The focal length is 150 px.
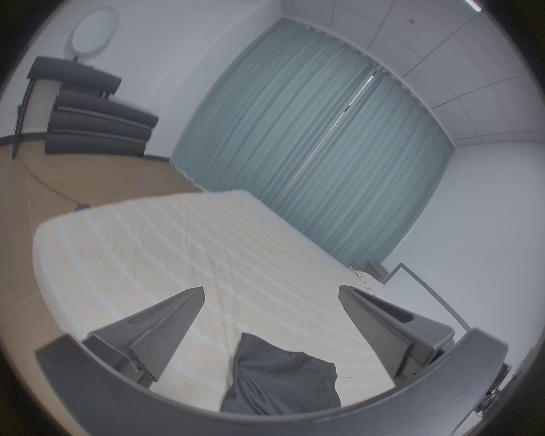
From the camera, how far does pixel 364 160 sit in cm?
148.1

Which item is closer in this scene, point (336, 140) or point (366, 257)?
point (336, 140)

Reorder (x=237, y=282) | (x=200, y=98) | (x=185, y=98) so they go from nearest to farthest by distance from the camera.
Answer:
1. (x=237, y=282)
2. (x=185, y=98)
3. (x=200, y=98)

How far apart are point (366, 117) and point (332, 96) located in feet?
1.531

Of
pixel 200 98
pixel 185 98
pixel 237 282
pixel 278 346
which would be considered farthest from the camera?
pixel 200 98

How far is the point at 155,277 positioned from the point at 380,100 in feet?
8.187

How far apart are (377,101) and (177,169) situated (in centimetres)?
280.5

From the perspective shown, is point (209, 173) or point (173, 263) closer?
point (173, 263)

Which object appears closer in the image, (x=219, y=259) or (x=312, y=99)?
(x=219, y=259)

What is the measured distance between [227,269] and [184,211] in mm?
290

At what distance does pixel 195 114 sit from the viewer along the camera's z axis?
1605mm

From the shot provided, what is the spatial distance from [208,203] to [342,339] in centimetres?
86.3

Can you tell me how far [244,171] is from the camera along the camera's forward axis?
170.6 cm

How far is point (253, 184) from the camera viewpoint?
172.5 centimetres

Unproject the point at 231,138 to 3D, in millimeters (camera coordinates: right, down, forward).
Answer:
(-494, -974, 1630)

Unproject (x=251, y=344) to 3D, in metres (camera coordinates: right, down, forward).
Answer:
(-0.045, 0.280, 0.265)

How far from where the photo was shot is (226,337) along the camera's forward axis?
255mm

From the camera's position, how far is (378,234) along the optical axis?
1.664 meters

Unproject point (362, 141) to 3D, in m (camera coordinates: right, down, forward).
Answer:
(1.059, -0.900, 1.434)

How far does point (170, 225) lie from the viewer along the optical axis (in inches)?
16.20

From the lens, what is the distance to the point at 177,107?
132.5 centimetres

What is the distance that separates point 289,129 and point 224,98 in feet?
3.129

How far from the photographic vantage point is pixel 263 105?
1486mm
